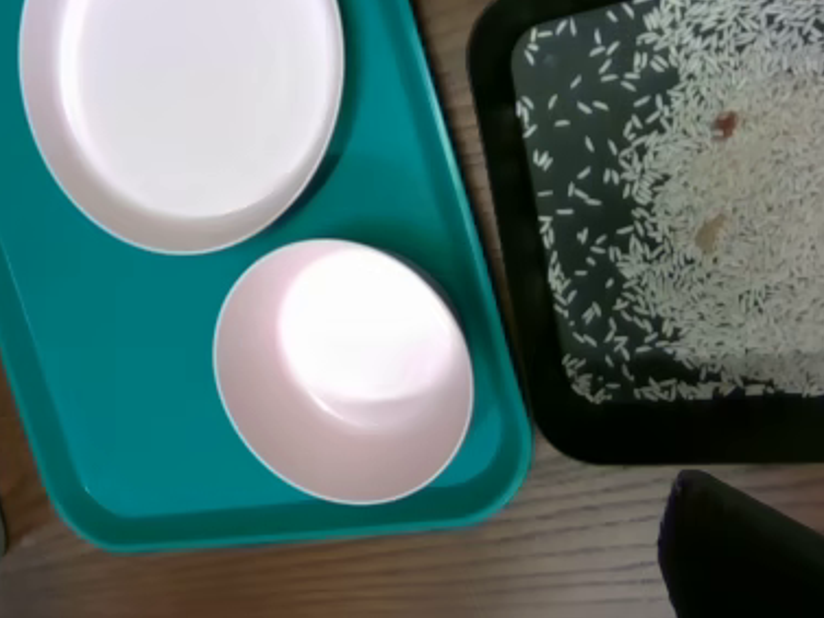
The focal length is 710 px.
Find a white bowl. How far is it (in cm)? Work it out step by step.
Location: (342, 361)
Edges: (344, 243), (344, 503)
Apparent span = 503 - 243 = 260 px
Actual span ≈ 12.4 cm
Distance from the camera = focal length · actual span / apparent span = 710 · 12.4 / 260 = 33.9 cm
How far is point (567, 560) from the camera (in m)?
0.331
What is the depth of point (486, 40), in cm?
29.3
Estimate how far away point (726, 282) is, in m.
0.282
